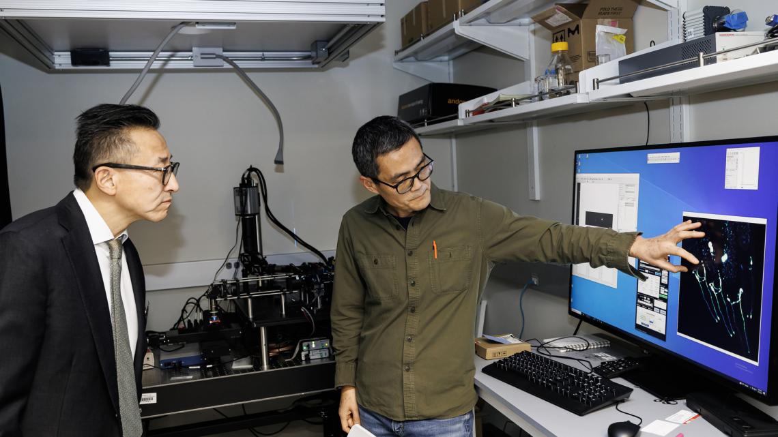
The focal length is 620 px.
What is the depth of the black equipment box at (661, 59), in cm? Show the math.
Endpoints: (618, 72), (716, 48)
Physical size ≈ 23.0 cm
Apparent size = √((716 - 618)² + (72 - 48)²) = 101 px
Distance from the camera = focal length · physical size / apparent size = 620 · 23.0 / 101 = 141.2 cm
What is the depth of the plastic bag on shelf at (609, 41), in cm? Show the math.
Endpoints: (606, 25), (606, 62)
Physical size ≈ 11.0 cm
Apparent size = 62 - 25 = 37 px
Distance from the camera = focal length · physical size / apparent size = 620 · 11.0 / 37 = 184.3 cm
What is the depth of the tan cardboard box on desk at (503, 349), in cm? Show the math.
Endpoints: (474, 346), (530, 350)
Physical size ≈ 17.5 cm
Apparent size = √((530 - 474)² + (350 - 346)²) = 56 px
Distance from the camera = focal length · physical size / apparent size = 620 · 17.5 / 56 = 193.8 cm
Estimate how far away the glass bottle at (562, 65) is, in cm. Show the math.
Endpoints: (555, 41), (562, 95)
Physical size ≈ 16.6 cm
Apparent size = √((562 - 555)² + (95 - 41)²) = 54 px
Distance from the camera = focal length · physical size / apparent size = 620 · 16.6 / 54 = 190.6 cm
